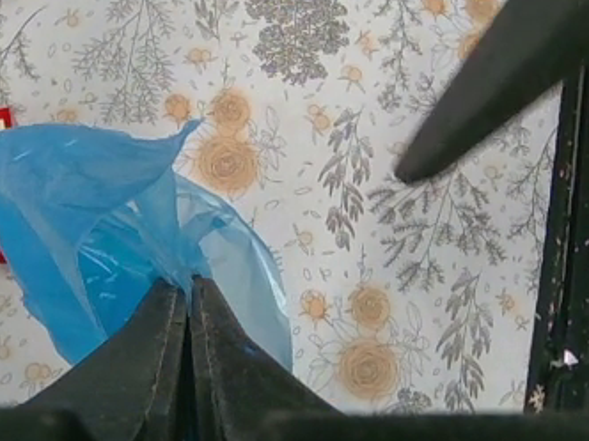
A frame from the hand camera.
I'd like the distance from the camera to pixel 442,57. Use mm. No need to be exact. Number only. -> 554
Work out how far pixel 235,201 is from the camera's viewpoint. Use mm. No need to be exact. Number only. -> 495
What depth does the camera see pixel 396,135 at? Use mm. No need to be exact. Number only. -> 530
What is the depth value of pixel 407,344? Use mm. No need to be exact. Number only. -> 492
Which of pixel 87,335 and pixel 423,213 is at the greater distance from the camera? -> pixel 423,213
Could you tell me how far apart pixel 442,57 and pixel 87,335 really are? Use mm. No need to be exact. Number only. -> 461
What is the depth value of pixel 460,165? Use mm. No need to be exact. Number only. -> 533
